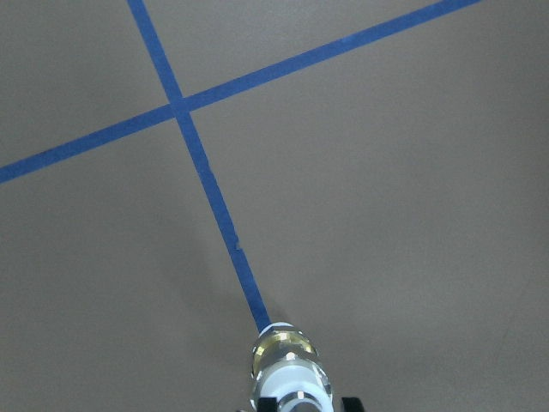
**I'd like the distance from the camera to the spot at (88, 242). Give it in metres.**
0.267

**What distance separates the spot at (175, 143) from the camera? Give it in metres.**
0.271

**the depth at the spot at (463, 388)? Give it in metres.**
0.280

**Distance of the spot at (92, 202) from the lens? Give it in metres.**
0.267

**What depth does the camera see the spot at (115, 22) at? Give it in metres.**
0.268

**So is the spot at (455, 106) further from the camera than 0.4 meters, would you say? (Y/N)**
N

**Range to the spot at (38, 204)? Give it in metres.**
0.265

**What is the Euclidean distance between the spot at (38, 204) and the spot at (175, 143)? Give it in metres.**
0.100

